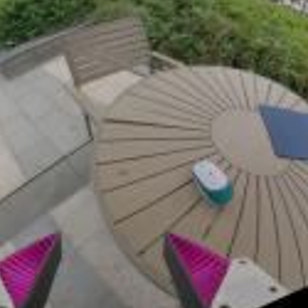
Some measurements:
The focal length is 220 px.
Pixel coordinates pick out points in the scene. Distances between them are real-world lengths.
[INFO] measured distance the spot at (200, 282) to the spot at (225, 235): 11.5 inches
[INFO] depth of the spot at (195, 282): 3.6 inches
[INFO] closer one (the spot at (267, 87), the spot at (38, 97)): the spot at (267, 87)
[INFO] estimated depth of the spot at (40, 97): 77.9 inches
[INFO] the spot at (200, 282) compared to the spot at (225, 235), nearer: the spot at (200, 282)
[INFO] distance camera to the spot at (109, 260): 39.1 inches
